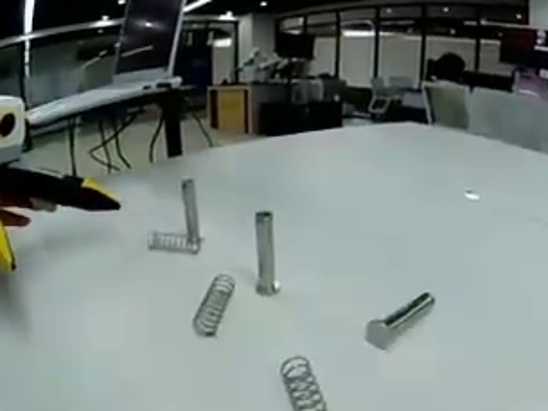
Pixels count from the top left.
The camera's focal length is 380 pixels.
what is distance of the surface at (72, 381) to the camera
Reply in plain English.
Roughly 18.1 cm from the viewpoint.
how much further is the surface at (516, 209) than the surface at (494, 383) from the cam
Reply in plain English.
25.8 cm more distance.
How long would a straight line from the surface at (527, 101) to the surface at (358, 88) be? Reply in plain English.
Looks like 528.3 cm.
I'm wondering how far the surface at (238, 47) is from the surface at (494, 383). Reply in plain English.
Close to 667.4 cm.
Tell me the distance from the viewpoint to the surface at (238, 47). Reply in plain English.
615.6 cm, roughly.
